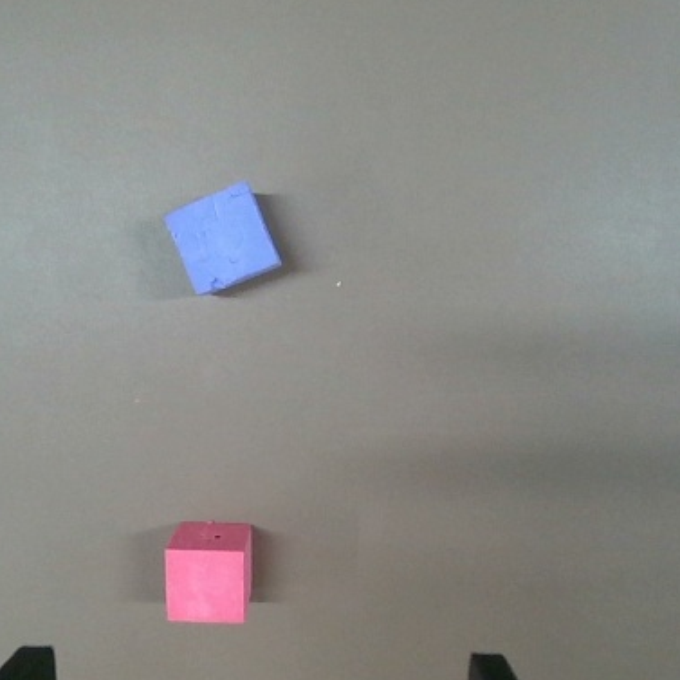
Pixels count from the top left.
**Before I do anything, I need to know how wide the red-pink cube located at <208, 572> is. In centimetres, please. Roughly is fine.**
6 cm

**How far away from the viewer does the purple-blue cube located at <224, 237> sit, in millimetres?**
475 mm

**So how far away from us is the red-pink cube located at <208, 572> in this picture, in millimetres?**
523 mm

